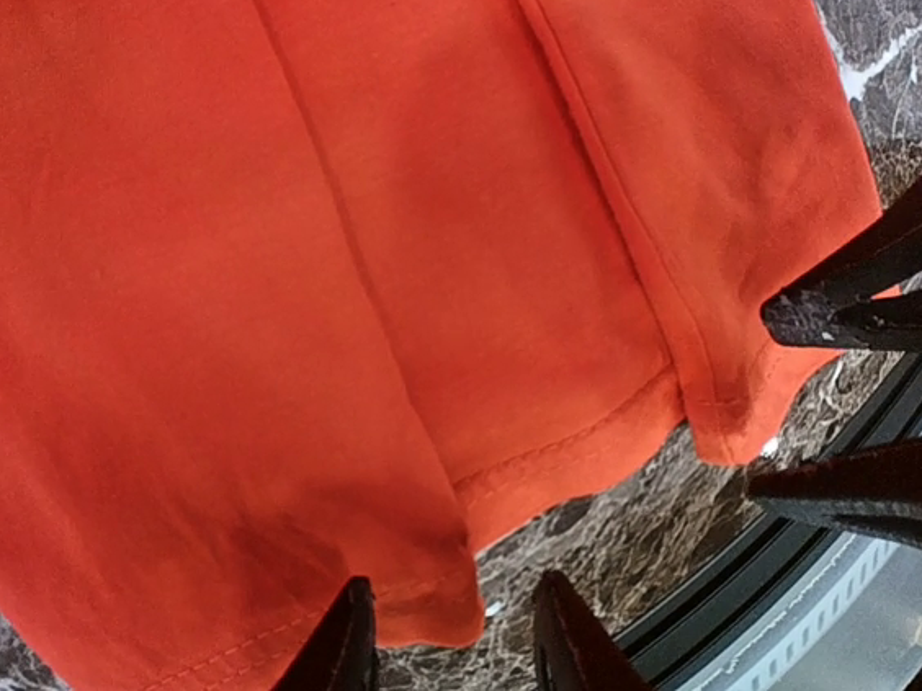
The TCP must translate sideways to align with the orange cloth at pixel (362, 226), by 1.6 centimeters left.
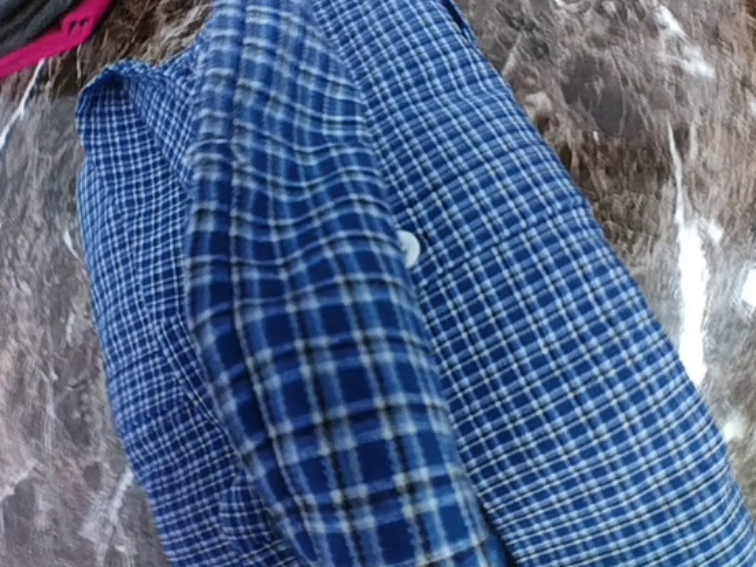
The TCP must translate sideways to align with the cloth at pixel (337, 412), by 1.6 centimeters left.
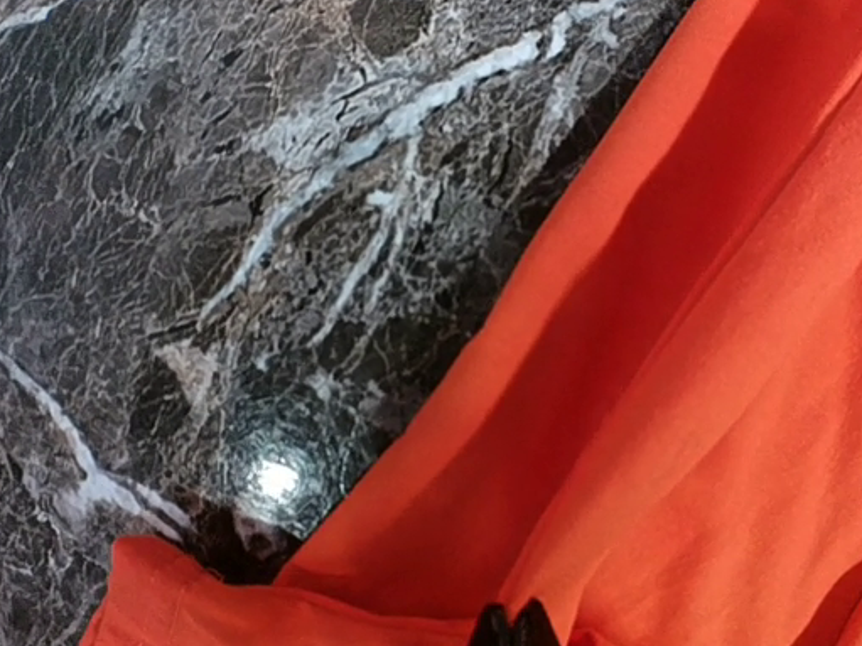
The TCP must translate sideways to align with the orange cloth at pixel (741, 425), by 5.1 centimeters right.
